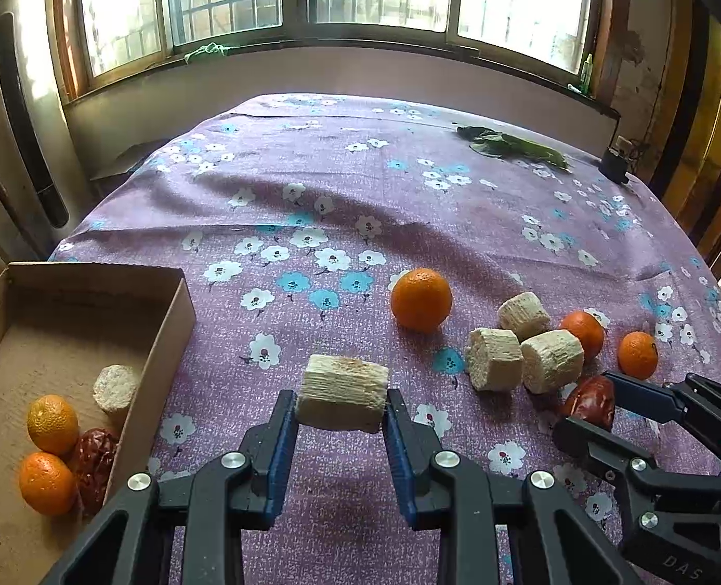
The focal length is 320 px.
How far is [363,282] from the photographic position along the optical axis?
0.21m

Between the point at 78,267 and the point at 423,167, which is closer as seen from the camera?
the point at 78,267

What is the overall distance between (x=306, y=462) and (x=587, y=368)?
18.2 centimetres

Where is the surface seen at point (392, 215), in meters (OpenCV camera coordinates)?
(0.025, -0.060, 0.240)

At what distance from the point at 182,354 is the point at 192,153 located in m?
0.31

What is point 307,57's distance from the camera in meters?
0.97

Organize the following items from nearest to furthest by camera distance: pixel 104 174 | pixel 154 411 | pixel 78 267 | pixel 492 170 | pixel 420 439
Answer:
pixel 420 439
pixel 154 411
pixel 78 267
pixel 492 170
pixel 104 174

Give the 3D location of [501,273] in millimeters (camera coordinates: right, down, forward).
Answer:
(100, -15, 210)

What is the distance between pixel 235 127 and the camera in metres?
0.42

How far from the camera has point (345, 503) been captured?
0.394 ft

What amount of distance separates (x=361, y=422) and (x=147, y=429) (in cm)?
10.4

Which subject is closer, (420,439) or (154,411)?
(420,439)

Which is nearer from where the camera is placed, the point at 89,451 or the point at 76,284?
the point at 89,451

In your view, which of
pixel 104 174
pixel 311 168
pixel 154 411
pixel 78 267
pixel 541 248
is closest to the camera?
pixel 154 411

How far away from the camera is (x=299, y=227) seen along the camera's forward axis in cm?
24.6

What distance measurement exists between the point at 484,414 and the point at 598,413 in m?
0.06

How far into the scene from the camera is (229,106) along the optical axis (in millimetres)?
1124

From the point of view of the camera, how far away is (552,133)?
1017 millimetres

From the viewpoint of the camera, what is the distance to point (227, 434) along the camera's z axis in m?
0.14

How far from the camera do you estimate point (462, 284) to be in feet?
0.71

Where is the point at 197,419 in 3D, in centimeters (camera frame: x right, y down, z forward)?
(-8.5, 6.5, 14.2)

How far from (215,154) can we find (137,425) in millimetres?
362

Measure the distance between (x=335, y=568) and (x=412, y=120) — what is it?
0.57 meters
